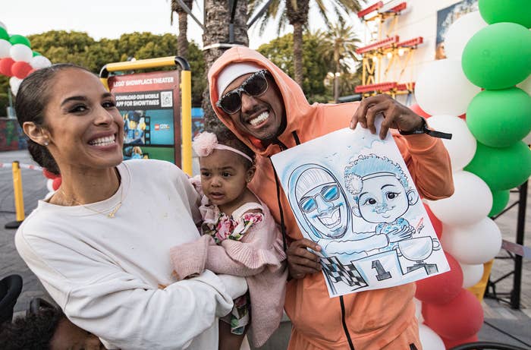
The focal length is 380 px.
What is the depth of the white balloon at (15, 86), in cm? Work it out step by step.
Opposite edges: (19, 78), (12, 95)
Physical span ≈ 35.2 cm
Span in pixels = √((19 − 12)² + (95 − 78)²) = 18 px
Distance = focal length × physical span ÷ span in pixels = 380 × 35.2 ÷ 18 = 743.1 cm
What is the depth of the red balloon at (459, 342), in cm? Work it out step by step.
Opposite edges: (441, 339), (478, 337)
Physical span ≈ 31.0 cm
Span in pixels = √((478 − 441)² + (339 − 337)²) = 37 px
Distance = focal length × physical span ÷ span in pixels = 380 × 31.0 ÷ 37 = 318.4 cm
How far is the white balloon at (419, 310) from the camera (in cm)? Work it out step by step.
Opposite edges: (416, 298), (420, 323)
Physical span ≈ 21.9 cm
Span in pixels = √((420 − 416)² + (323 − 298)²) = 25 px
Distance = focal length × physical span ÷ span in pixels = 380 × 21.9 ÷ 25 = 332.9 cm
